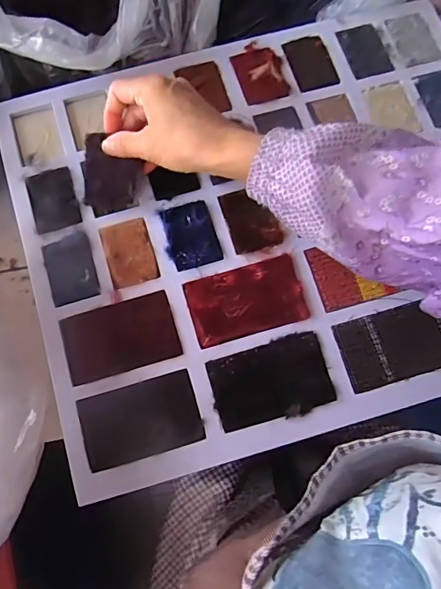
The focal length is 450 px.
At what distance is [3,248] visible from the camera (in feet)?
1.36

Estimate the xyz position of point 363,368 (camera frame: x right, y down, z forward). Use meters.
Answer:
(0.106, 0.057, 0.361)

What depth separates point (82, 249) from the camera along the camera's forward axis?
35.7 cm

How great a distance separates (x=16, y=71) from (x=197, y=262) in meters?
0.26

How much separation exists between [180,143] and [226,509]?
35.8cm

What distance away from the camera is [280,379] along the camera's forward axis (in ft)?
1.14

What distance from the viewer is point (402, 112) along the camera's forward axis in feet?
1.41

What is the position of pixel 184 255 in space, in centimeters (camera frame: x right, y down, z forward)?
(-3.1, -3.2, 36.2)

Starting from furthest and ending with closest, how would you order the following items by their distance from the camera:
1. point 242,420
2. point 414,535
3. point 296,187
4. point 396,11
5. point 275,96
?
point 396,11, point 275,96, point 242,420, point 296,187, point 414,535

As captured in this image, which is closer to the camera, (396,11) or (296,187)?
(296,187)

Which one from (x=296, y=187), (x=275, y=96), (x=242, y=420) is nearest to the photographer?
(x=296, y=187)

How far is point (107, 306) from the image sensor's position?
1.148ft

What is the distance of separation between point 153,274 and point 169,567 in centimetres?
34.2

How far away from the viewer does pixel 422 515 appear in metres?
0.23

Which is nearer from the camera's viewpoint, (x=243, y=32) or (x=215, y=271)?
(x=215, y=271)

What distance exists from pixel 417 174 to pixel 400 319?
130 millimetres

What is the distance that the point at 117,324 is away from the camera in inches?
13.68

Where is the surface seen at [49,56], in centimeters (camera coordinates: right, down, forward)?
(-13.7, -18.9, 34.3)

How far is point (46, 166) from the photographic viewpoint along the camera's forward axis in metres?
0.37

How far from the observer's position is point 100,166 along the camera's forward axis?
1.174ft

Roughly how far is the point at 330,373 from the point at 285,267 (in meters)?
0.09

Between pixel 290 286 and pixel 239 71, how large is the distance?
20.6cm

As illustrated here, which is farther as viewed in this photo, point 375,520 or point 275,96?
point 275,96
